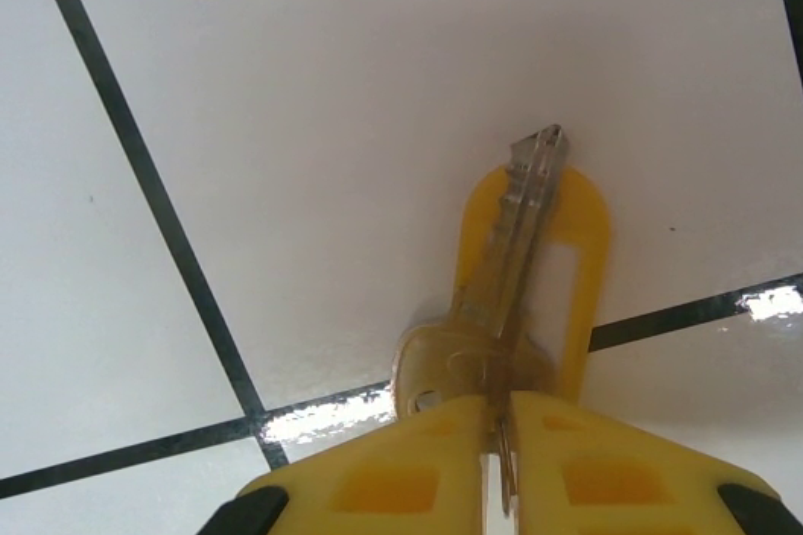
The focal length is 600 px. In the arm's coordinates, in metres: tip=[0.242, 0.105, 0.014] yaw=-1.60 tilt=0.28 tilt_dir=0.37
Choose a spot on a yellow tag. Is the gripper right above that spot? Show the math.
Yellow tag: pixel (581, 272)
Spot straight below the gripper: (503, 403)
Offset right in the image ~ 0.012 m
Offset up in the image ~ 0.023 m
Image right, in the arm's axes = (cos(yaw), sin(yaw)) = (cos(-1.60), sin(-1.60)) = (-0.029, -1.000)
Image up, in the arm's axes = (-sin(yaw), cos(yaw)) = (1.000, -0.029)
Move = offset right * image right + offset up * image up = 0.012 * (-0.029, -1.000) + 0.023 * (1.000, -0.029) = (0.023, -0.013) m
New position = tip + move = (0.242, 0.105) + (0.023, -0.013) = (0.265, 0.092) m
Distance to move = sqrt(0.023**2 + (-0.013)**2) = 0.026 m
Lined up (within 0.02 m)? 0.026 >= 0.02, so no
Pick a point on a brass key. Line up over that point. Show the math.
Brass key: pixel (510, 250)
Spot straight below the gripper: (503, 403)
Offset right in the image ~ 0.001 m
Offset up in the image ~ 0.027 m
Image right, in the arm's axes = (cos(yaw), sin(yaw)) = (cos(-1.60), sin(-1.60)) = (-0.029, -1.000)
Image up, in the arm's axes = (-sin(yaw), cos(yaw)) = (1.000, -0.029)
Move = offset right * image right + offset up * image up = 0.001 * (-0.029, -1.000) + 0.027 * (1.000, -0.029) = (0.027, -0.002) m
New position = tip + move = (0.242, 0.105) + (0.027, -0.002) = (0.269, 0.103) m
Distance to move = sqrt(0.027**2 + (-0.002)**2) = 0.027 m
Lined up to begin with (within 0.02 m)? 0.027 >= 0.02, so no
